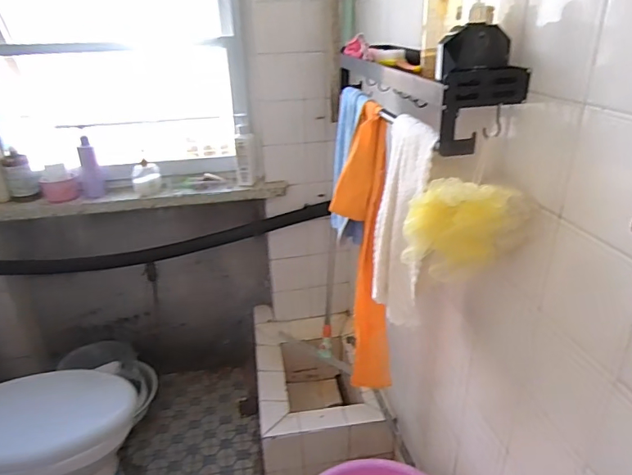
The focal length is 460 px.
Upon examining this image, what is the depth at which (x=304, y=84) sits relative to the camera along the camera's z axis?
162.4 centimetres

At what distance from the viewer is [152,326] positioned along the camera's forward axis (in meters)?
2.27

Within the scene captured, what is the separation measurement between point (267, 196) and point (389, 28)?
73.3cm

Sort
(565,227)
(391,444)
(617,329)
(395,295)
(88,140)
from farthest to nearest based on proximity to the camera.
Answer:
(88,140)
(391,444)
(395,295)
(565,227)
(617,329)

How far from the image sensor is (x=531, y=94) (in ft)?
2.22

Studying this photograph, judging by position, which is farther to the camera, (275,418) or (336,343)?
(336,343)

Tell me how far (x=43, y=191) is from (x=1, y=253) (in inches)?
23.52

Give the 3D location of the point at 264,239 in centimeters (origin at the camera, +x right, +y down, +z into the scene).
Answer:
(-22.2, 0.9, 200.6)

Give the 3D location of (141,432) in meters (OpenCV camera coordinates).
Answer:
(-0.778, 0.869, 2.057)

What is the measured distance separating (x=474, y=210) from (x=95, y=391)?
1447mm

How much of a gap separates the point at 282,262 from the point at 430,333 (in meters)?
0.92

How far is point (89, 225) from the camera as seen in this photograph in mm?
2066

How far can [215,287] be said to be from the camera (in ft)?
6.74

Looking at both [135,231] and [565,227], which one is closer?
[565,227]

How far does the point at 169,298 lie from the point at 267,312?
1.564 feet

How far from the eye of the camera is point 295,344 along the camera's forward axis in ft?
6.48

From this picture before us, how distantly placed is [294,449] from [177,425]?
0.79 meters

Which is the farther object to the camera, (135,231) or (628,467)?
(135,231)

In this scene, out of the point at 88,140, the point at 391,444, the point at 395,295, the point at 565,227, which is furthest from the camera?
the point at 88,140

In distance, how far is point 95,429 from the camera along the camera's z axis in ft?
4.97

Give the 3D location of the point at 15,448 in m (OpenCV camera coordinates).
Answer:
(-0.970, 0.682, 1.495)

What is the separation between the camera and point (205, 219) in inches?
75.54

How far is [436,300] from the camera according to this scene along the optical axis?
1.06 metres
